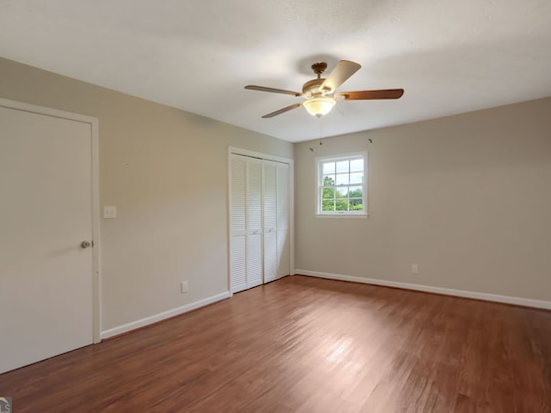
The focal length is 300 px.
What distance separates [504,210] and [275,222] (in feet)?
10.2

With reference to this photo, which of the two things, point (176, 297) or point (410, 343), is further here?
point (176, 297)

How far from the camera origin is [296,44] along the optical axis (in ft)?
7.08

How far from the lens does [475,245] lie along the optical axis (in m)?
3.94

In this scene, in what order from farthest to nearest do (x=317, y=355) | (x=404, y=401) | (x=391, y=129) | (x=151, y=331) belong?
1. (x=391, y=129)
2. (x=151, y=331)
3. (x=317, y=355)
4. (x=404, y=401)

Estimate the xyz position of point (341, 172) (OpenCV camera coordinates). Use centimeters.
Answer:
(111, -58, 510)

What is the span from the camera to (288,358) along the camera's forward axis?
2441 mm

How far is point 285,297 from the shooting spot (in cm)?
412

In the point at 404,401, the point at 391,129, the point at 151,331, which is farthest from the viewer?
the point at 391,129

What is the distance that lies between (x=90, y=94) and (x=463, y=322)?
4.37 metres

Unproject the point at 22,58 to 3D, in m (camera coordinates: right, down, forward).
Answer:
(-1.98, -1.15, 2.25)

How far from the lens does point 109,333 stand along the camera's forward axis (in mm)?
2832

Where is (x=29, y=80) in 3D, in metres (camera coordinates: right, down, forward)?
(-2.02, -1.03, 2.36)

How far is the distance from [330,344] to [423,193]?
2.66m

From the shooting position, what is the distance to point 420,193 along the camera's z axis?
4.32 m

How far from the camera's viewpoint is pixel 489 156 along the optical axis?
384cm

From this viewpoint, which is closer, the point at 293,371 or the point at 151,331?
the point at 293,371

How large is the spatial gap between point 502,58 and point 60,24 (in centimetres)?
327

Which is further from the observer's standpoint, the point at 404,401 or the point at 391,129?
the point at 391,129

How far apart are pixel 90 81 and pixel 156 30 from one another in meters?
1.18

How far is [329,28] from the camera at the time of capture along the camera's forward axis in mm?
1974

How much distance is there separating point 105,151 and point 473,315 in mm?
4264

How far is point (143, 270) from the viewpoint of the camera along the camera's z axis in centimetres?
312
